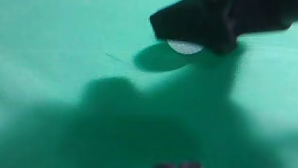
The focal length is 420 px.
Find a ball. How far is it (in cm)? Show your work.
Pixel: (183, 48)
Edges: (169, 45), (200, 51)
Span in the image = √((200 − 169)² + (51 − 45)²) = 32 px
Physical span ≈ 2.7 cm
Distance = focal length × physical span / span in the image = 420 × 2.7 / 32 = 35.4 cm
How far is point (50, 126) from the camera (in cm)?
32.1
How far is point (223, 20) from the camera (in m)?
0.292
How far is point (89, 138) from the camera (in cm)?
31.3
